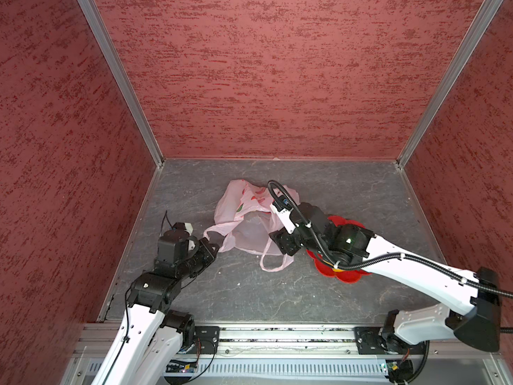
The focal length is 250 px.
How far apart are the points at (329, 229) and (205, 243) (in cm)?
32.8
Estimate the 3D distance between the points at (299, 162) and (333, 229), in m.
0.712
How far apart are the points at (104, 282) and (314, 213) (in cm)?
79.2
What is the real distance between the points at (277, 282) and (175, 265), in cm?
42.5
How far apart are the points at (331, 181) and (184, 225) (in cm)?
69.5
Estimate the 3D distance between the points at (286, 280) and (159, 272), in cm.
45.3
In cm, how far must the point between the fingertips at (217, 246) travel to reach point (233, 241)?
6.2
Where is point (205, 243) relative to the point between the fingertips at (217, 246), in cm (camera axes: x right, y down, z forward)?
-1.3, -3.2, -10.0
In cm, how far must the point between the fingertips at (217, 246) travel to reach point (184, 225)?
12.2
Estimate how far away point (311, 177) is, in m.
1.182
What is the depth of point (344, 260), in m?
0.501
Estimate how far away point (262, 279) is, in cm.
87.7
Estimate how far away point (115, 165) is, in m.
0.928
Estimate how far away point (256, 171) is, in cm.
119.5
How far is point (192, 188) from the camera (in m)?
1.128
